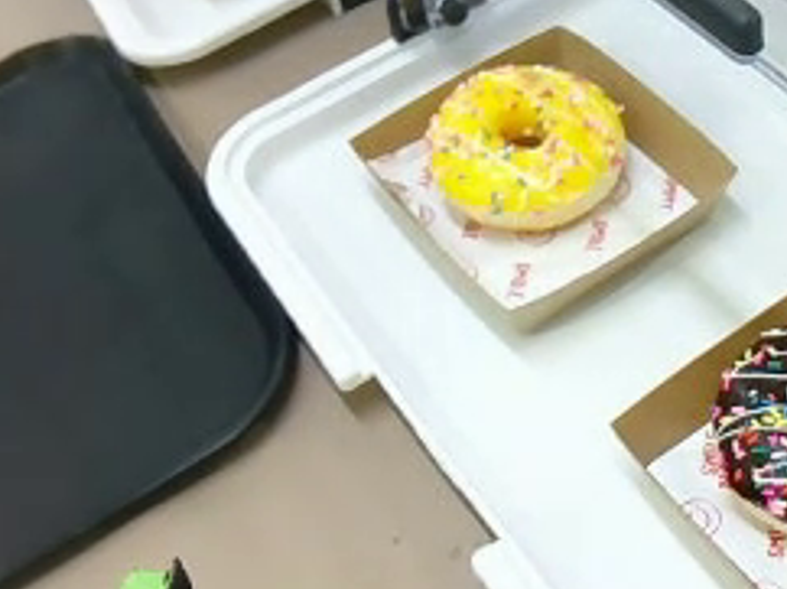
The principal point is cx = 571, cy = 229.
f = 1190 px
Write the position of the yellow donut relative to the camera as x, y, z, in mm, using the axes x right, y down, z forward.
(-21, -43, 585)
